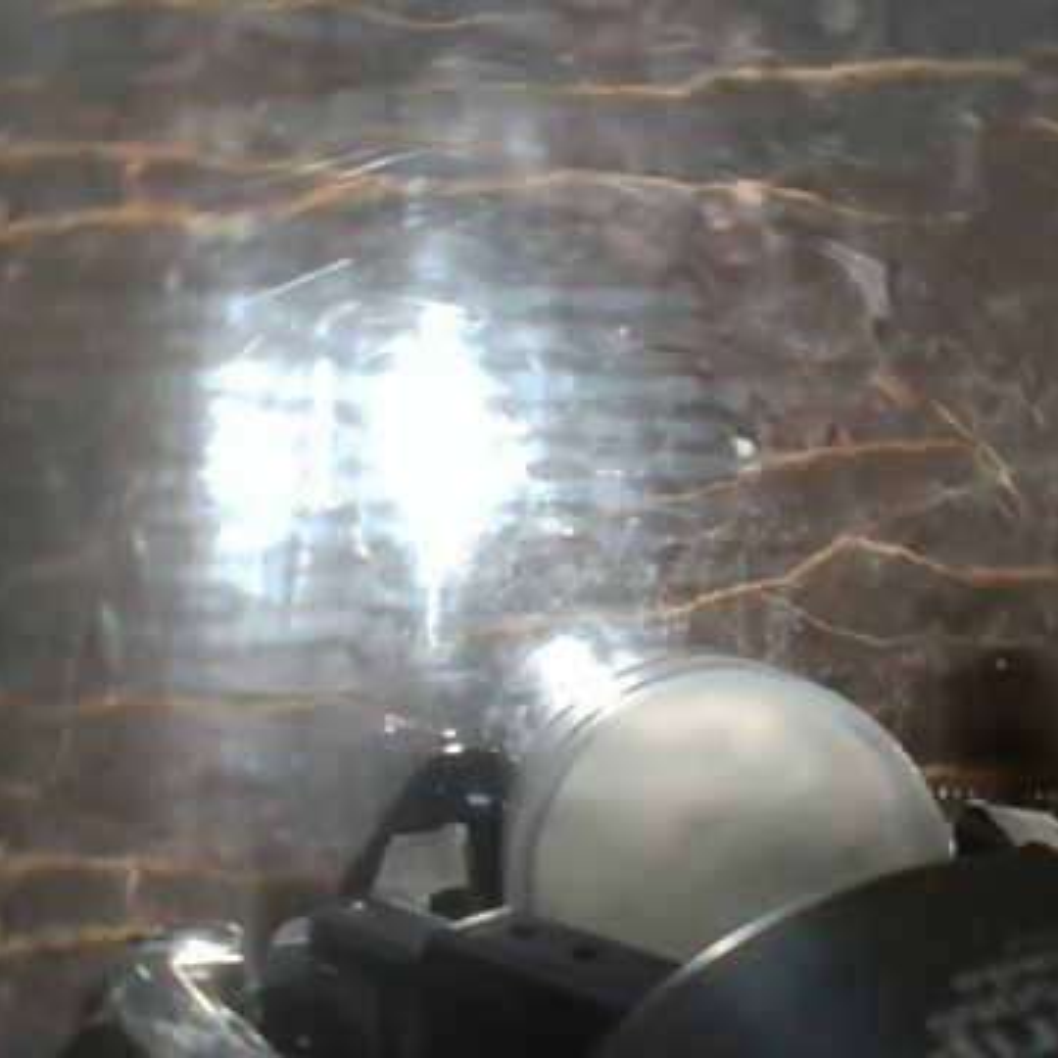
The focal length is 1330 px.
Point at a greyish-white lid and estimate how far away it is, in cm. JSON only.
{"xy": [727, 800], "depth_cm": 20.4}
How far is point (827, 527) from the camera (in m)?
0.276
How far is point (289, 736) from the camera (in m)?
0.271
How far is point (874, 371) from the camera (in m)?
0.278
